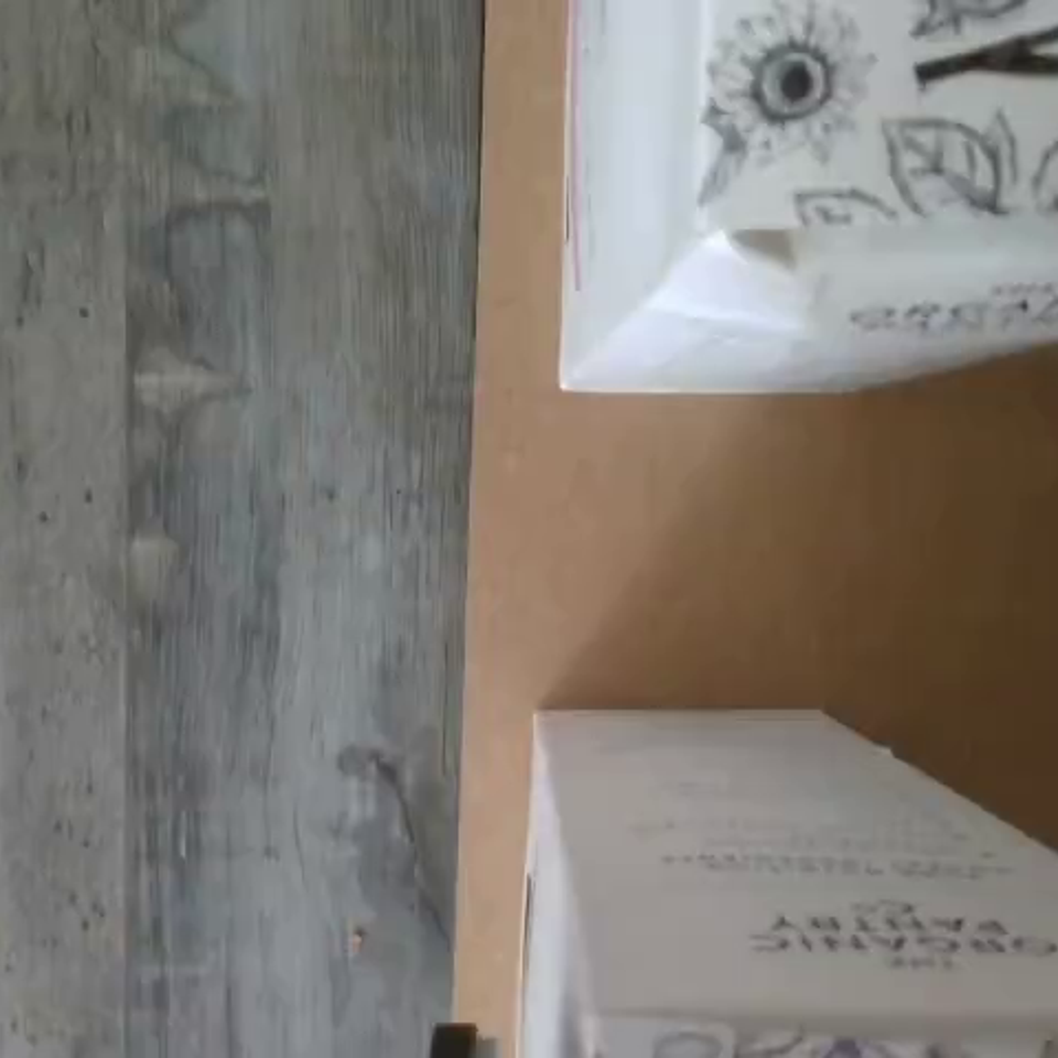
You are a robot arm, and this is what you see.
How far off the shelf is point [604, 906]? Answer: It's 6.0 inches up.
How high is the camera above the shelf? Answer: It's 11.6 inches up.
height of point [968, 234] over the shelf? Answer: It's 7.2 inches up.
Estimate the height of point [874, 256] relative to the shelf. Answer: It's 7.1 inches up.
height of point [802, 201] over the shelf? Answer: It's 7.2 inches up.
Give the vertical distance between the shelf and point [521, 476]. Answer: It's 0.0 inches up.
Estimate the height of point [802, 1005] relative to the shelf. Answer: It's 7.1 inches up.
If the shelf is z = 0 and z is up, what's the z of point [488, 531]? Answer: It's 0.0 inches up.
